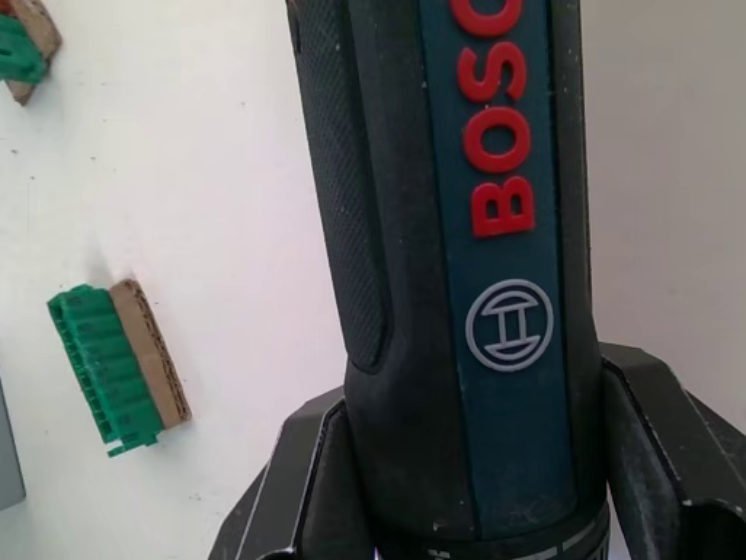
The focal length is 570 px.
Estimate the distance from the camera to the electric screwdriver. [millimeters] Answer in a sentence. -> The photo places the electric screwdriver at a depth of 61 mm.
Estimate the distance from the camera to the green bit holder at (86, 319). [millimeters] Answer in a sentence. -> The photo places the green bit holder at (86, 319) at a depth of 162 mm.
How long is the green bit holder at (86, 319), measured along its longest visible side in millimeters? Answer in a sentence. -> Taking its longest dimension, the green bit holder at (86, 319) measures about 49 mm.
